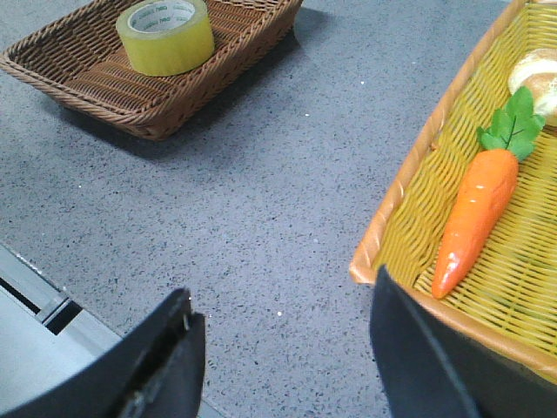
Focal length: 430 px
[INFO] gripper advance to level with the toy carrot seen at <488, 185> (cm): 22
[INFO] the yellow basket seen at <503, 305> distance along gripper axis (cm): 16
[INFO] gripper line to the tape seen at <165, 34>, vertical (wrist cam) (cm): up: 7
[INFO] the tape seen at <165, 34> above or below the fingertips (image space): above
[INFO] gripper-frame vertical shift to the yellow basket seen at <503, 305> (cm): down: 11
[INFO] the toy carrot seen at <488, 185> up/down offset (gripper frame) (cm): down: 4
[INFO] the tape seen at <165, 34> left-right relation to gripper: left
